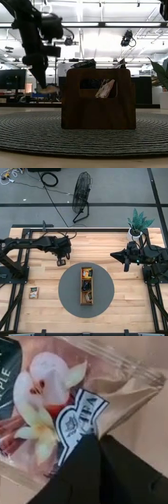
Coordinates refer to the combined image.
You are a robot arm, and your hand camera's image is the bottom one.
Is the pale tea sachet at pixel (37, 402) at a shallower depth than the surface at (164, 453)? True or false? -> true
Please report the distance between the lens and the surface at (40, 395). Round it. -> 11 cm
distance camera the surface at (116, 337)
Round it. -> 17 cm
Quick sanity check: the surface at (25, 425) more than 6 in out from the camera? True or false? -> false
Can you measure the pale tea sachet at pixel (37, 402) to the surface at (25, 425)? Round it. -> 1 cm
